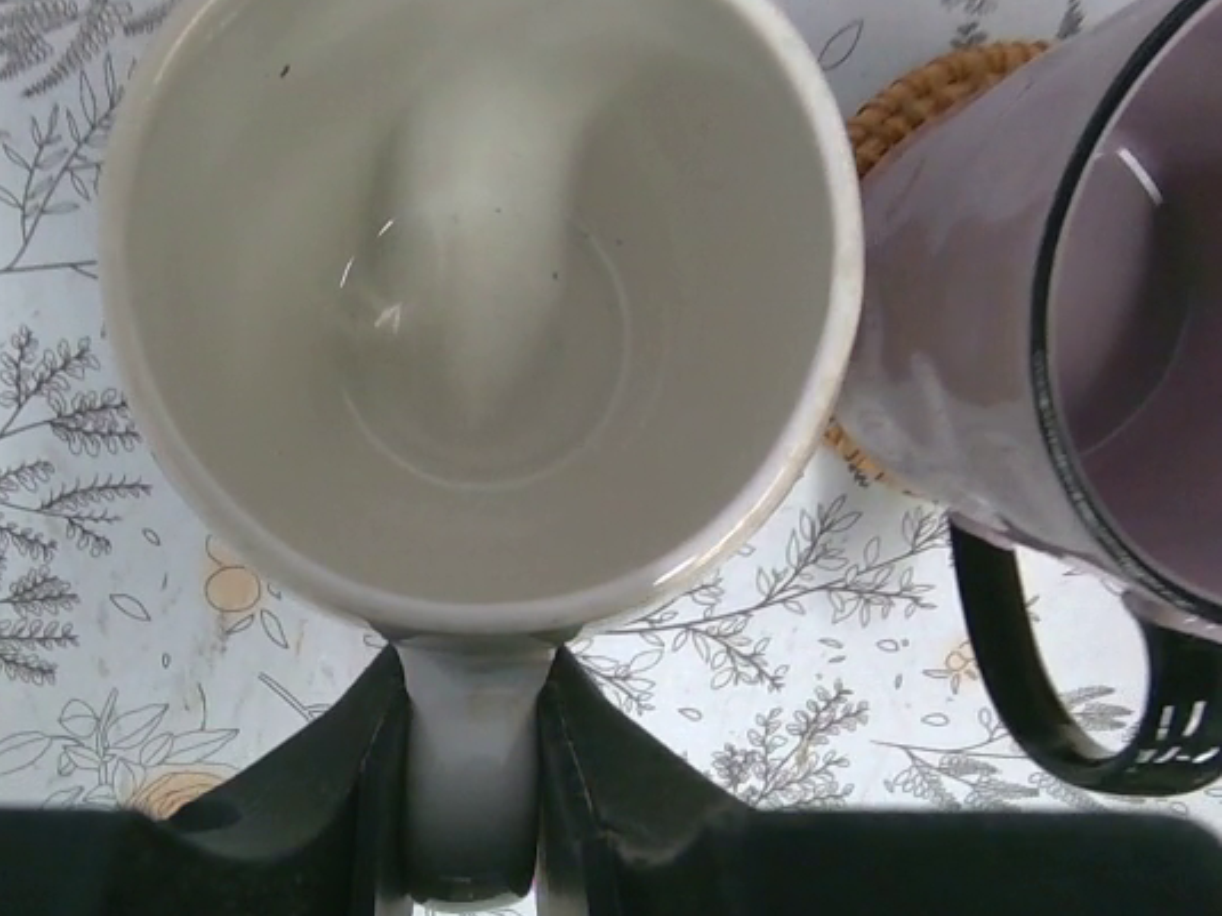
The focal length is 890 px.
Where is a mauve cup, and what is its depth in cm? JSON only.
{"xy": [1035, 375], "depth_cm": 10.6}
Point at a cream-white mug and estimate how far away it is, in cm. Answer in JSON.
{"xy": [483, 254], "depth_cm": 14.2}
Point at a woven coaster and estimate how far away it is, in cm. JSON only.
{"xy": [919, 97], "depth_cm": 18.2}
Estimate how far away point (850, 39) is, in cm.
18.5
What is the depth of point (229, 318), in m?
0.119
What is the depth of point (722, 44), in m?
0.101
